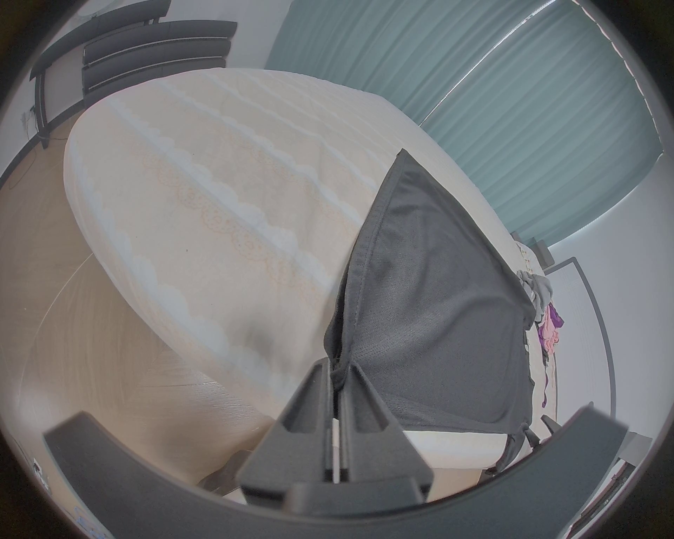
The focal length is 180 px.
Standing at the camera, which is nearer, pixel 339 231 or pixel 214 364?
pixel 214 364

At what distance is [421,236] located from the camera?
0.210 m

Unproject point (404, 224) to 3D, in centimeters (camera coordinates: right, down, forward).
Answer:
(7.8, -5.2, 20.2)

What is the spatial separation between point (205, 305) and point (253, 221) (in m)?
0.063

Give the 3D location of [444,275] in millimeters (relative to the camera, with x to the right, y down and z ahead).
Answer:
(132, 8, 205)

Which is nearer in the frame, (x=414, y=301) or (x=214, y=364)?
(x=214, y=364)

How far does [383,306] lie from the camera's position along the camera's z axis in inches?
5.48

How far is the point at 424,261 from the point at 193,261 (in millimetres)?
210

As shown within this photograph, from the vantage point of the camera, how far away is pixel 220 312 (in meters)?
0.088

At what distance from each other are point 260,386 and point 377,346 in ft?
0.263

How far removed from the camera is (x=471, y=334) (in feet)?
0.627

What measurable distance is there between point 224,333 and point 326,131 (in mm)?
283

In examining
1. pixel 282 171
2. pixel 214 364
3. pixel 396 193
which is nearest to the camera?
pixel 214 364

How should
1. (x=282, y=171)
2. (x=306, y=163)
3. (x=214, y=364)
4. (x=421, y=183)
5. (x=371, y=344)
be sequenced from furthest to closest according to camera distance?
1. (x=421, y=183)
2. (x=306, y=163)
3. (x=282, y=171)
4. (x=371, y=344)
5. (x=214, y=364)

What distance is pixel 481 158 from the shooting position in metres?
1.091

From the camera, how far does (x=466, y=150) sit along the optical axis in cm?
111.7

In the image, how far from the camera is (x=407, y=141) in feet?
1.490

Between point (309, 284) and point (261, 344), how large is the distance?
4.8 centimetres

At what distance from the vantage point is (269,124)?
172mm

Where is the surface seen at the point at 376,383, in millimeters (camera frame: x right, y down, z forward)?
(27, 77, 110)

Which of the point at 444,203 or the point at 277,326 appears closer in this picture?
the point at 277,326

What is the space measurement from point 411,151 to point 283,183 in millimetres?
444

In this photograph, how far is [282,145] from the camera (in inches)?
6.49
